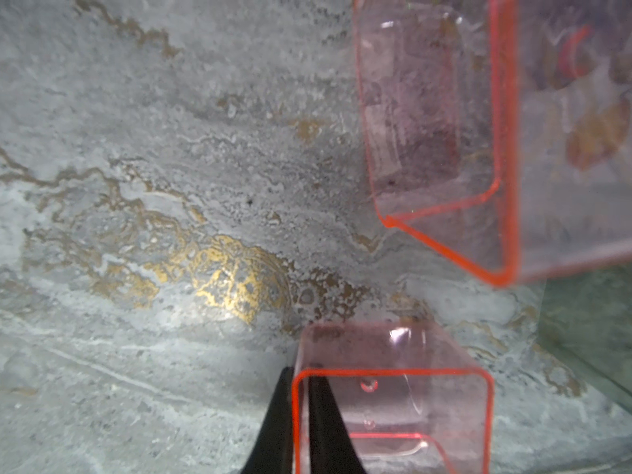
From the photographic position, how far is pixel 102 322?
0.097 metres

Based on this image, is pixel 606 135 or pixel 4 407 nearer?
pixel 606 135

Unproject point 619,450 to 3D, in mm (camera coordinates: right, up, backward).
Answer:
(115, -76, -107)

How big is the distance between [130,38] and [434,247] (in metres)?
0.112

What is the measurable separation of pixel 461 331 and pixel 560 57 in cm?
8.3

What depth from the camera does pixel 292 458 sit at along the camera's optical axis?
0.079 m

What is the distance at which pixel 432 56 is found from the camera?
77 millimetres

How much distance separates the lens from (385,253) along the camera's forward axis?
0.298 feet

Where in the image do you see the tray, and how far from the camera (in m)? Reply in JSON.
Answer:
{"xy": [389, 410], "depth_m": 0.104}

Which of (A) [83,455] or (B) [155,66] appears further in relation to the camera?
(A) [83,455]

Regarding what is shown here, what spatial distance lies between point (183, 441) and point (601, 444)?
0.163 meters

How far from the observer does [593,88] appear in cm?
7.9

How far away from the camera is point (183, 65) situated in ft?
0.256

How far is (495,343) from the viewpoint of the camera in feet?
0.321

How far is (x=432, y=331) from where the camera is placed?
0.318 ft

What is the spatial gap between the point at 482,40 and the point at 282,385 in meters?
0.112

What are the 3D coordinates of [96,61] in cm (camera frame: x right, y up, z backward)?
(-6.7, 5.0, -7.8)

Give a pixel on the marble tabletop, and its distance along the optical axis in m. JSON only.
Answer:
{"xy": [102, 205], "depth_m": 0.088}

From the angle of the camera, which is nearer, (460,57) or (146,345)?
(460,57)
